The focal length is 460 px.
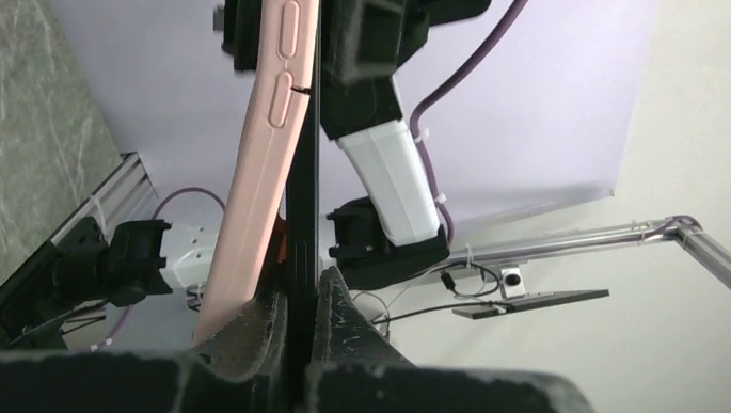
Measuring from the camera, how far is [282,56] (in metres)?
0.096

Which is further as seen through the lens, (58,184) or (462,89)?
(462,89)

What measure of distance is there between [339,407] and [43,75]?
0.695 meters

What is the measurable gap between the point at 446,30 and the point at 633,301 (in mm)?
904

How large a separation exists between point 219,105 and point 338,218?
13.50 inches

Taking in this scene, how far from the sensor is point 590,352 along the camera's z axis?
1319mm

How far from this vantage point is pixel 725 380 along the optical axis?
1.429 metres

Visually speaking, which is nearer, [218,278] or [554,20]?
[218,278]

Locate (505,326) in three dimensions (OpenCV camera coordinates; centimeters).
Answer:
(36.7, 31.8, 124.2)

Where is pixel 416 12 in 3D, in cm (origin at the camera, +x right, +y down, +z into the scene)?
(3.0, -11.8, 28.5)

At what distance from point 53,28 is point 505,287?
821 millimetres

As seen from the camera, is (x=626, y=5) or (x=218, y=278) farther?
(x=626, y=5)

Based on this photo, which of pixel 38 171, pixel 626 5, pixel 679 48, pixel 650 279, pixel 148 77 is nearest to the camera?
pixel 38 171

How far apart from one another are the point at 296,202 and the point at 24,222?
1.736 ft

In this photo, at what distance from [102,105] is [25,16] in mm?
178

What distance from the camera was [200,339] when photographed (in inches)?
4.01

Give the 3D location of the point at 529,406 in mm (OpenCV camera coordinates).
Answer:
(11, 14, 33)

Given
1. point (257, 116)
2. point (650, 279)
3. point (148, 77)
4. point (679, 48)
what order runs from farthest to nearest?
1. point (650, 279)
2. point (679, 48)
3. point (148, 77)
4. point (257, 116)

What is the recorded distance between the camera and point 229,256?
10.1cm

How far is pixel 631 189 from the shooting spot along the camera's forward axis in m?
0.976

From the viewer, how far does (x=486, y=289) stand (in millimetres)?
853

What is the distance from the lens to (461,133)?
0.825 meters

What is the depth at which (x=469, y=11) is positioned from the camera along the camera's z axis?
29.2cm
